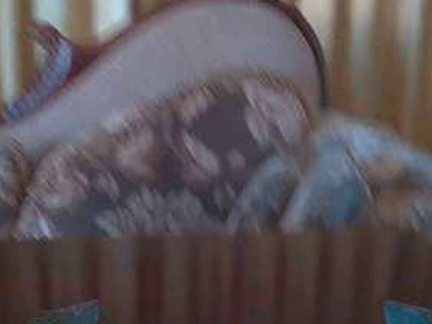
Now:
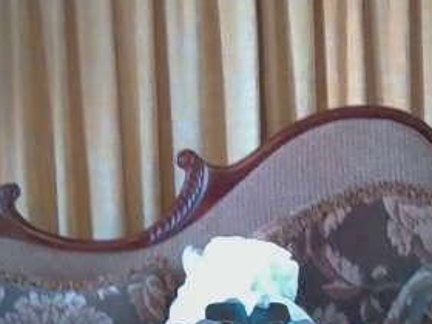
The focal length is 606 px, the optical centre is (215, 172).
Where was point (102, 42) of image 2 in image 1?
out of view
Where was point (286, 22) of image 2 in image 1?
out of view
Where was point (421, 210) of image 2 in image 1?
[282, 99]
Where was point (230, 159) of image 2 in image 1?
[97, 35]
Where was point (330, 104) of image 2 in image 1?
out of view
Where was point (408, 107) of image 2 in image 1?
out of view
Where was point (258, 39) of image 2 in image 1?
out of view
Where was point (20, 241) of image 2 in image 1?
out of view
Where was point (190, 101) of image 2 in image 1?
out of view
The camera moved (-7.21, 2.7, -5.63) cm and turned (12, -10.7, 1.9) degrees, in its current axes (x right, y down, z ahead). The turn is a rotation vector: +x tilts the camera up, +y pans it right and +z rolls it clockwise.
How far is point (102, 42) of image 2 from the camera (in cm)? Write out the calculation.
Same point in image 1: out of view, so can't triangulate
Depth by eye ~ 232.8 cm
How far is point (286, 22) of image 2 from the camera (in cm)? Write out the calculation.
Same point in image 1: out of view, so can't triangulate
Depth by eye ~ 233.0 cm
